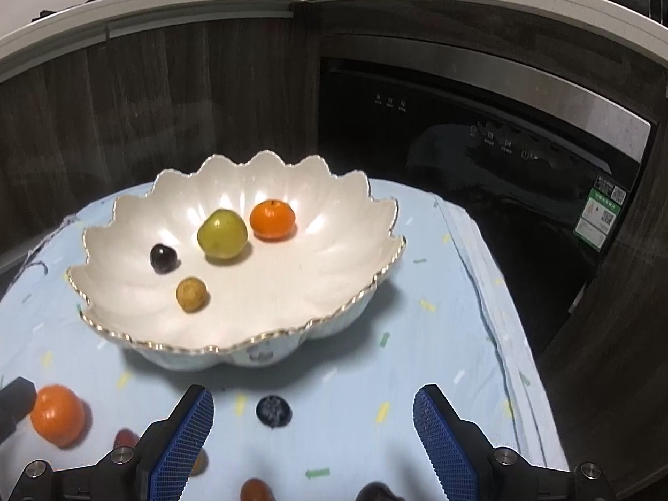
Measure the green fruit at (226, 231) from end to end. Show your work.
Actual size ≈ 4.7 cm
Endpoints: (207, 256), (239, 216)
Size in pixels = √((239 − 207)² + (256 − 216)²) = 51 px
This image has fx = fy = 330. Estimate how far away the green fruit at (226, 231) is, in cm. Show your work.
Distance = focal length × actual size ÷ size in pixels = 330 × 4.7 ÷ 51 = 30.4 cm
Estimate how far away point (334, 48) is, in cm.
49.3
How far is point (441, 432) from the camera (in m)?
0.088
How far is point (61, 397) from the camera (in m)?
0.172
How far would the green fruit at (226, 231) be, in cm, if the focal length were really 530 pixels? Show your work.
Distance = focal length × actual size ÷ size in pixels = 530 × 4.7 ÷ 51 = 48.8 cm
